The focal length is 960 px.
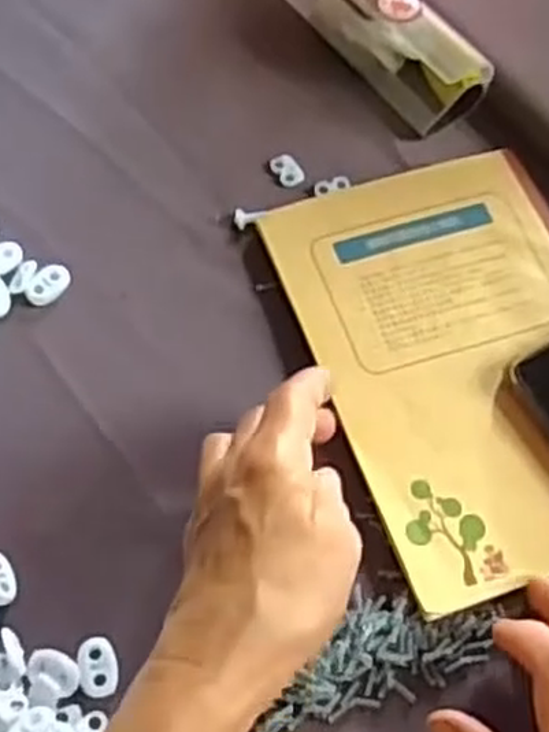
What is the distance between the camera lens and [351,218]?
0.479 meters

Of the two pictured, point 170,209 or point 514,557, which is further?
point 170,209

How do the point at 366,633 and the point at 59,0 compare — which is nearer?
the point at 366,633

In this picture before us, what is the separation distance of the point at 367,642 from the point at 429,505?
0.210 ft

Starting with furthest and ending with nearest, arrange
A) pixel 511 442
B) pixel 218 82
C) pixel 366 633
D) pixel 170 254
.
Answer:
1. pixel 218 82
2. pixel 170 254
3. pixel 511 442
4. pixel 366 633

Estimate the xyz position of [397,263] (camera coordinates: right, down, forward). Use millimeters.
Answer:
(60, -50, 468)

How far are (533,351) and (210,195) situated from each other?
0.587ft

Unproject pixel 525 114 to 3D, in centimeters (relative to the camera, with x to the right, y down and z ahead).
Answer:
(13.4, -13.4, 51.1)

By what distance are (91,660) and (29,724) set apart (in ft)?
0.110

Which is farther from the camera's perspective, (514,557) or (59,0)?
(59,0)

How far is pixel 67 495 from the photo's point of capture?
0.419 m

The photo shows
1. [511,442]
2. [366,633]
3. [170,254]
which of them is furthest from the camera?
[170,254]

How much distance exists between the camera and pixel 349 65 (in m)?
0.530

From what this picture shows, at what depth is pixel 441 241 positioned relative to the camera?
1.560ft

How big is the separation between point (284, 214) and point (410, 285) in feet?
0.243

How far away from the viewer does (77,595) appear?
0.398 metres

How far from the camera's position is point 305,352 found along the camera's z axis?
1.462ft

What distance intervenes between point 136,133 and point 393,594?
0.272m

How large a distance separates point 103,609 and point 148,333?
0.131 m

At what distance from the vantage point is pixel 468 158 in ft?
1.644

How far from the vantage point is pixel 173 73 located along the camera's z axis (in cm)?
52.9

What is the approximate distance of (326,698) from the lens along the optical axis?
380 mm

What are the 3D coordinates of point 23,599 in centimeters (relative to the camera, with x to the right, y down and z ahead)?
(-10.2, 9.5, 39.6)
